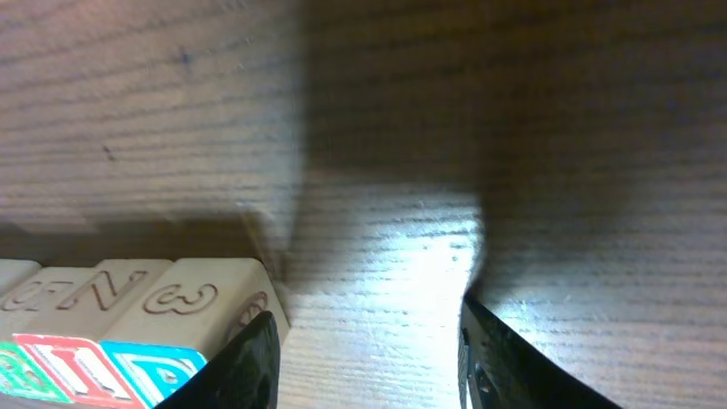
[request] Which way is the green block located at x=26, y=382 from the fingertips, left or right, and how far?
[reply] Relative to the jaws, the side-to-side position of the green block located at x=26, y=382 is 97 millimetres left.
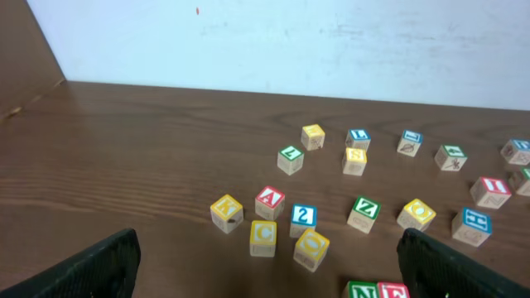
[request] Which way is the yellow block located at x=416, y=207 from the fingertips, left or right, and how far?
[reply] Relative to the jaws, the side-to-side position of the yellow block located at x=416, y=207 is 193 millimetres right.
